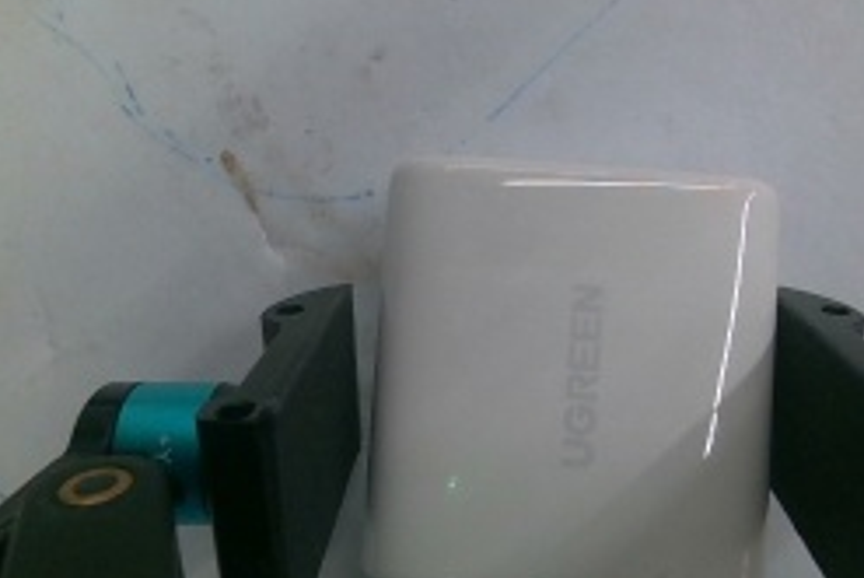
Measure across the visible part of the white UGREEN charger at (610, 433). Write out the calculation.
Actual size ≈ 4.3 cm
Endpoints: (377, 419), (768, 443)
Apparent size = √((768 - 377)² + (443 - 419)²) = 392 px
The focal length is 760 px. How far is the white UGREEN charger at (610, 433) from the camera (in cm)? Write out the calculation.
Distance from the camera = focal length × actual size / apparent size = 760 × 4.3 / 392 = 8.3 cm
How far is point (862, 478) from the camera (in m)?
0.073
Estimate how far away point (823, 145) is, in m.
0.115
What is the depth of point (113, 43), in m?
0.114
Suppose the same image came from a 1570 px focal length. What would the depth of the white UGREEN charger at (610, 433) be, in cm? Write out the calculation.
Distance from the camera = focal length × actual size / apparent size = 1570 × 4.3 / 392 = 17.2 cm
